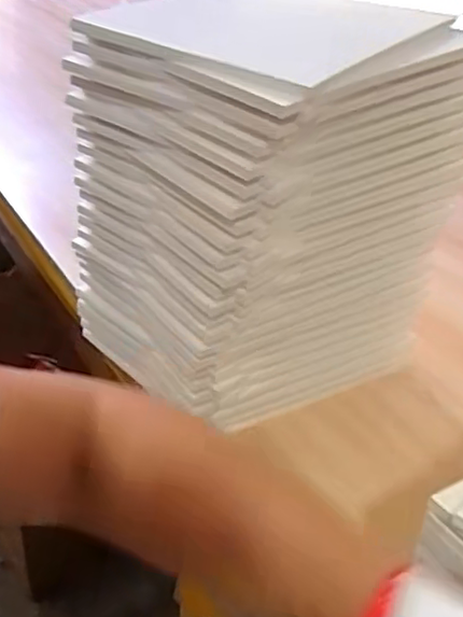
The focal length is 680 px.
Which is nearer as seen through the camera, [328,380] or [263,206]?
[263,206]

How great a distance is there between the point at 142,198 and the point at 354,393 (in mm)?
292

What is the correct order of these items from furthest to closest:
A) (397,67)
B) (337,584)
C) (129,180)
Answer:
(129,180) > (397,67) > (337,584)

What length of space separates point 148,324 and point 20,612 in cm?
97.2

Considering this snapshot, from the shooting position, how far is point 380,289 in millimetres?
612

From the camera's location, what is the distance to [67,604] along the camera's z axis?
1.29 m

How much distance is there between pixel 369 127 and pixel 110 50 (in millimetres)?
186

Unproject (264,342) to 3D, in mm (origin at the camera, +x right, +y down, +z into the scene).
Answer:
(26, 28, 552)

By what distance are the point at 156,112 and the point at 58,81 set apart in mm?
989

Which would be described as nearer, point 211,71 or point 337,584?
point 337,584

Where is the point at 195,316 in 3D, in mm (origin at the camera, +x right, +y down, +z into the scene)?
(-27, 5, 499)

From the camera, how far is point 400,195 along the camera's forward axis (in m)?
0.55

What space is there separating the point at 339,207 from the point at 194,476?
254mm

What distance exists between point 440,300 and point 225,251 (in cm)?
42.1

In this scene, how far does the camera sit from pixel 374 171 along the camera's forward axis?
50.8cm

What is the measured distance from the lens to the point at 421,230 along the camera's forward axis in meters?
0.60

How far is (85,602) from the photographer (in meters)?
1.29

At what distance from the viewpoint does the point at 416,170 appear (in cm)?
54.5

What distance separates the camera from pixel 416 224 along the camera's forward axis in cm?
58.9

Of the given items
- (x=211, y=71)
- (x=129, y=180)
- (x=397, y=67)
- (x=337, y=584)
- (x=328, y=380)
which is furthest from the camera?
(x=328, y=380)

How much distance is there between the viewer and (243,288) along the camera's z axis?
477mm

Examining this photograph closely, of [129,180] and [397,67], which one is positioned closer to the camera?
[397,67]

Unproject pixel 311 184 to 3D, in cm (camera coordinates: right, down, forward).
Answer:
(5.4, -8.4, 46.1)
